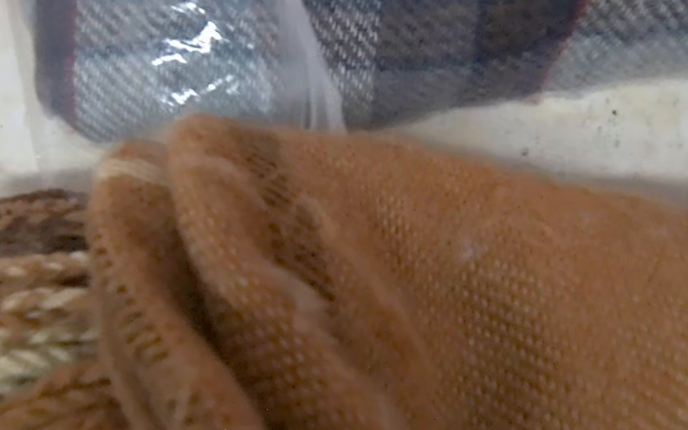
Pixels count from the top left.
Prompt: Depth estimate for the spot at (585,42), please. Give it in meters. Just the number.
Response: 0.154

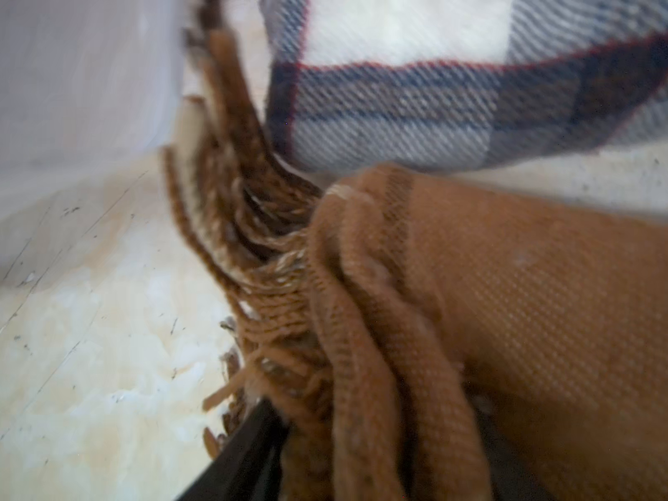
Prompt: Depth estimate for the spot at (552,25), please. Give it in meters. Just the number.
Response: 0.082

